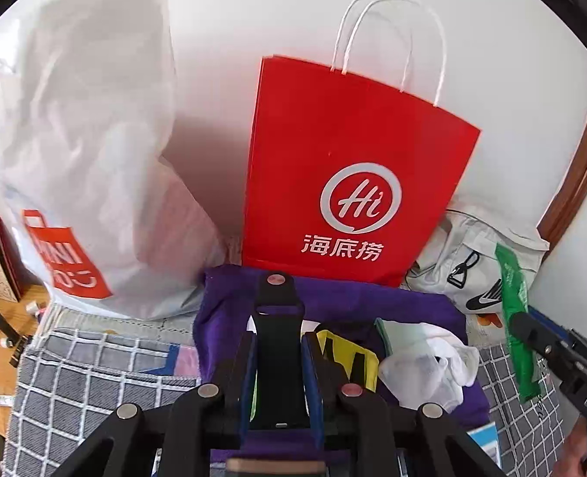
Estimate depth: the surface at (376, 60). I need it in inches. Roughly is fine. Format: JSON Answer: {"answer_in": 11}
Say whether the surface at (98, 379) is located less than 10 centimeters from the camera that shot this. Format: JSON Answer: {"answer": false}
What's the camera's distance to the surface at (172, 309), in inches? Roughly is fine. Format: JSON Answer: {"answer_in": 10}
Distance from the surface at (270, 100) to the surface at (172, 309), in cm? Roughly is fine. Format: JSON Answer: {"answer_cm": 23}
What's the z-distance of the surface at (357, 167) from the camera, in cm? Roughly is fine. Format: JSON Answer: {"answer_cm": 24}
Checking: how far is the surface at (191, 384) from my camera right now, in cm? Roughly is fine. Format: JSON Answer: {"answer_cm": 23}
